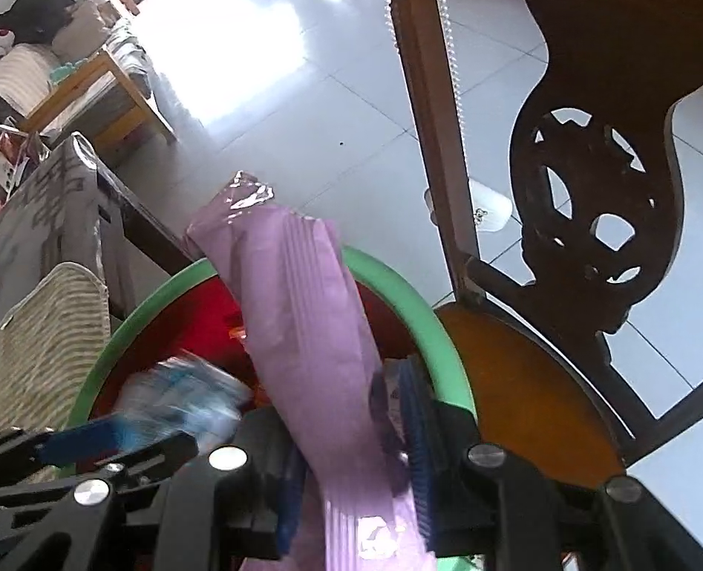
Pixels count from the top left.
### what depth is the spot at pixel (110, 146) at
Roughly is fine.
About 1.94 meters.

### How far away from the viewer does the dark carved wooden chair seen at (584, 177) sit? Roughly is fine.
About 0.30 meters.

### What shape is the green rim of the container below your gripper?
Round, like a ring

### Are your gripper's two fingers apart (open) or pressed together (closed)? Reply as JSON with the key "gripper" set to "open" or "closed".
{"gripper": "open"}

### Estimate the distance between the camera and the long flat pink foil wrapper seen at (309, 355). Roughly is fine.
About 0.10 meters.

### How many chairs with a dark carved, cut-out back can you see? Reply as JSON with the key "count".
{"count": 1}

